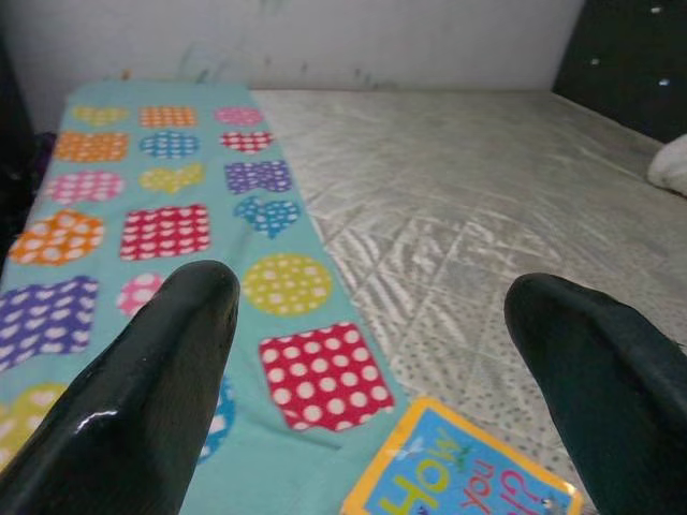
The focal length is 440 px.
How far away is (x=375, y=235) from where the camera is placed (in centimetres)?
81.3

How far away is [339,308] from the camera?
641mm

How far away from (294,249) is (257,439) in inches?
13.73

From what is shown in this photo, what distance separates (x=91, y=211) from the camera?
2.471ft

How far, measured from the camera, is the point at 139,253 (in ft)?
2.247

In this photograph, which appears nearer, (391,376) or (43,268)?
(391,376)

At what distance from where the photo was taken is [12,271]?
2.018ft

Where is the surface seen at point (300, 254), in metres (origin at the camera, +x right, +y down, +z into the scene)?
(-0.079, -0.003, 0.733)

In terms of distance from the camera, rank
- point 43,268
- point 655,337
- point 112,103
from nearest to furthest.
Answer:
point 655,337
point 43,268
point 112,103

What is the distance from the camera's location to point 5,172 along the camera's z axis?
97.7cm

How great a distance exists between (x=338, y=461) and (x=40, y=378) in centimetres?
34.3

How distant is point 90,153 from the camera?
0.914 m

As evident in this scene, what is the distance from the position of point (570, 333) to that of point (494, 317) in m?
0.625

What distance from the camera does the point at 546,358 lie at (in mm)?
87

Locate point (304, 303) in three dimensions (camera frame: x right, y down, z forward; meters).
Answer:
(-0.062, 0.069, 0.641)

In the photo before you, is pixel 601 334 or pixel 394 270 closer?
pixel 601 334

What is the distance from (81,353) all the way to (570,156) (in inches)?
51.54

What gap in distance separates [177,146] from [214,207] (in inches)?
11.15

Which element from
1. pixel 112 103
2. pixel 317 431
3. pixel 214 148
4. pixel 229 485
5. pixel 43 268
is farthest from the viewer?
pixel 112 103

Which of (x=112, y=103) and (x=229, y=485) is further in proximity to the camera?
(x=112, y=103)

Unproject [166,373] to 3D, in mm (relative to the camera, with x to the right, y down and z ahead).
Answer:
(-27, 17, 64)

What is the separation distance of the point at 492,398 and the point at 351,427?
19.0cm

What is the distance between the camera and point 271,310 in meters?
0.620
